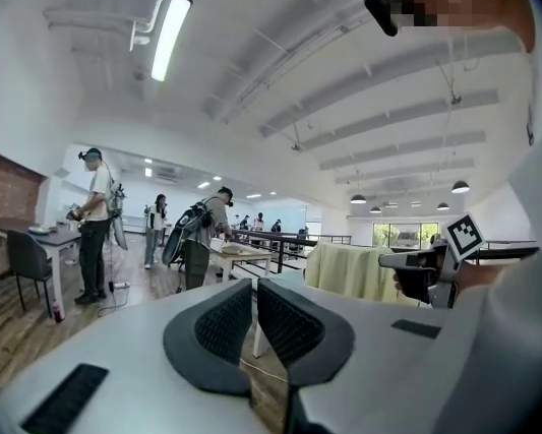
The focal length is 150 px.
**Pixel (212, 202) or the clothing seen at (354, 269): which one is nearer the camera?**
The clothing seen at (354, 269).

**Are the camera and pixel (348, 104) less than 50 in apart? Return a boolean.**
False

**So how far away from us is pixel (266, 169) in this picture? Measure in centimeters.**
411.2 cm.

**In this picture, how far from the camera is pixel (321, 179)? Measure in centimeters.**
606.4 cm.

